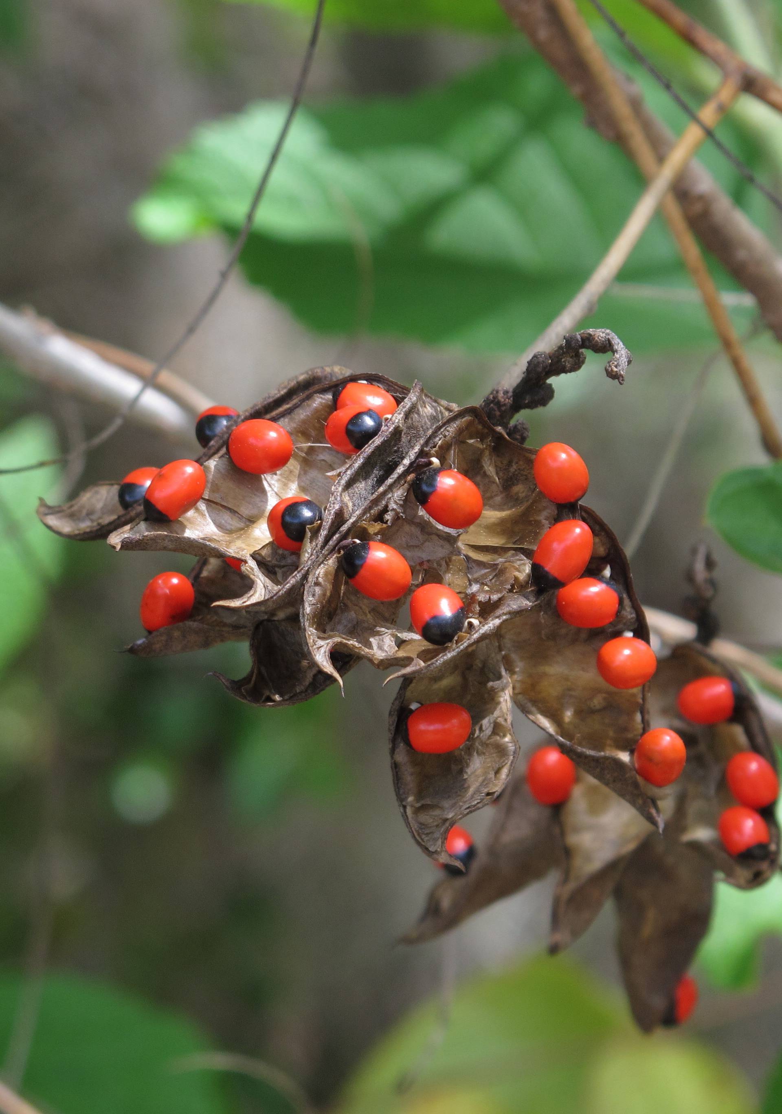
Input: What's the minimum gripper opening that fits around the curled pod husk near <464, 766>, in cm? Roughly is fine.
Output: It measures about 1 centimetre.
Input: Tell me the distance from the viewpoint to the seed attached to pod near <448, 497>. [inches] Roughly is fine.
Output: Close to 5 inches.
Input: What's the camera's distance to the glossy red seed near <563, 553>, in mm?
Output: 115 millimetres or so.
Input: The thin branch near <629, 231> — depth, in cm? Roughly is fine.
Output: I'd say 14 centimetres.
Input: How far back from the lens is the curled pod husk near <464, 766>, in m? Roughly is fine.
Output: Estimated at 0.12 metres.
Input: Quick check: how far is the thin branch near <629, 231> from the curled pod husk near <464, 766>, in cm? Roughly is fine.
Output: About 6 centimetres apart.
